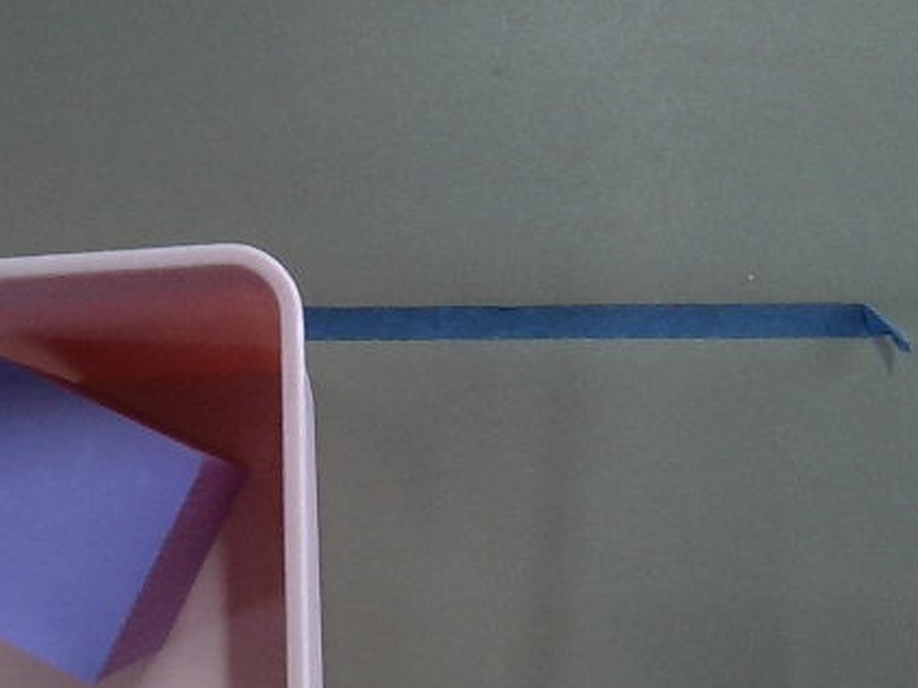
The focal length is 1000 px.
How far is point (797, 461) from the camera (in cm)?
29.0
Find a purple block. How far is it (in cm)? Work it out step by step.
Location: (61, 528)
Opposite edges: (4, 639), (117, 412)
Apparent span = √((117 − 4)² + (639 − 412)²) = 254 px
Actual span ≈ 6.1 cm
Distance = focal length × actual span ÷ apparent span = 1000 × 6.1 ÷ 254 = 24.0 cm
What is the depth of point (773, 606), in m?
0.289
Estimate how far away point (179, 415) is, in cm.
30.1
